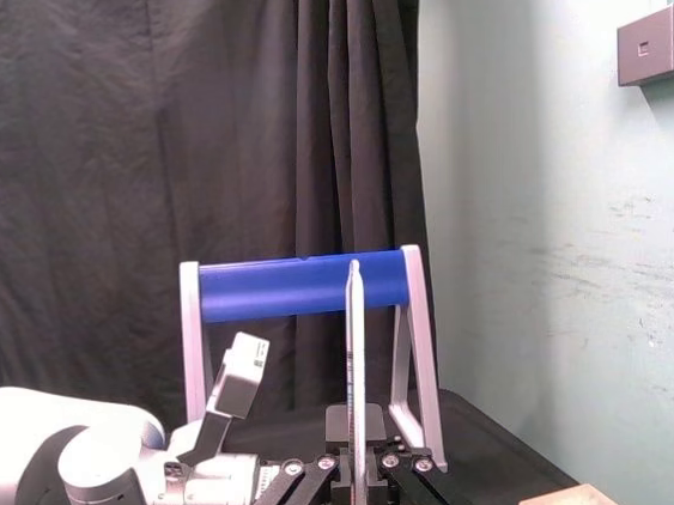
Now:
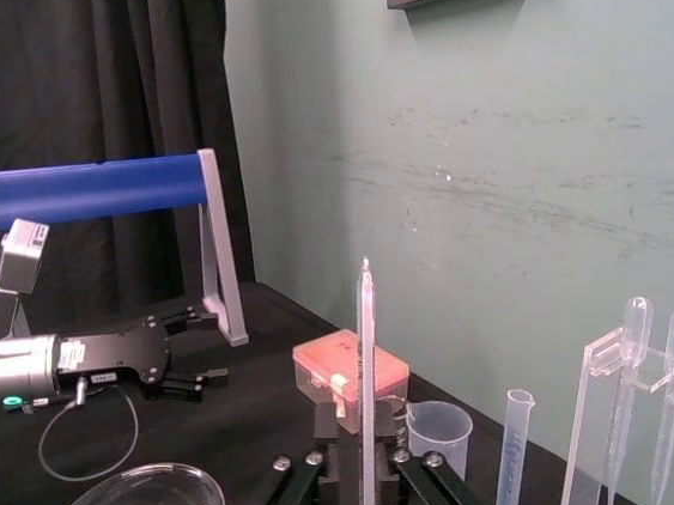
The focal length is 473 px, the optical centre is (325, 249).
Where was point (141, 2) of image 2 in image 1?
[342, 100]
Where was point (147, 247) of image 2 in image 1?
[327, 335]
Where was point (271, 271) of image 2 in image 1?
[452, 371]
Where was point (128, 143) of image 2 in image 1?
[318, 231]
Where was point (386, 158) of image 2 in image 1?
[608, 255]
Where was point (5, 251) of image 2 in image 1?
[227, 372]
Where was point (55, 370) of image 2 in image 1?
[253, 501]
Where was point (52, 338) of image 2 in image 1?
[253, 460]
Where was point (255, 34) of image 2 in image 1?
[445, 122]
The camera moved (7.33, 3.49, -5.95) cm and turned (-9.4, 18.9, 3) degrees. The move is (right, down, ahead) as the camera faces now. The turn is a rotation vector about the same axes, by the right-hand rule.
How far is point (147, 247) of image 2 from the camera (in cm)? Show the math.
In image 1: (327, 335)
Lens distortion: small
Corrected for the turn = (327, 335) rotated by (9.4, -18.9, -3) degrees = (169, 262)
Parallax in x = 169 - 147 = 22 px
Pixels from centre = 169 - 325 = -156 px
Depth = (focal length * move right - pixels from centre * move ahead) / parallax = (473 * 7.33 - (-156) * (-5.95)) / 22 = (3467.09 - 928.2) / 22 = 2538.89 / 22 = 115.4 cm
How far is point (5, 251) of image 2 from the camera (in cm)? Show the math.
In image 1: (227, 372)
Lens distortion: small
Corrected for the turn = (227, 372) rotated by (9.4, -18.9, -3) degrees = (57, 312)
Parallax in y = 312 - 251 = 61 px
Pixels from centre = 312 - 249 = 63 px
Depth = (focal length * move down - pixels from centre * move ahead) / parallax = (473 * 3.49 - 63 * (-5.95)) / 61 = (1650.77 - (-374.85)) / 61 = 2025.62 / 61 = 33.2 cm
